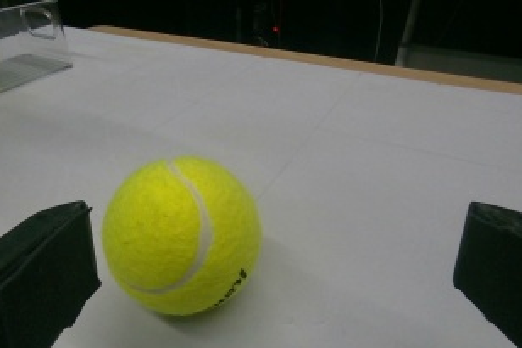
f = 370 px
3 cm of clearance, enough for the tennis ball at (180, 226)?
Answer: No
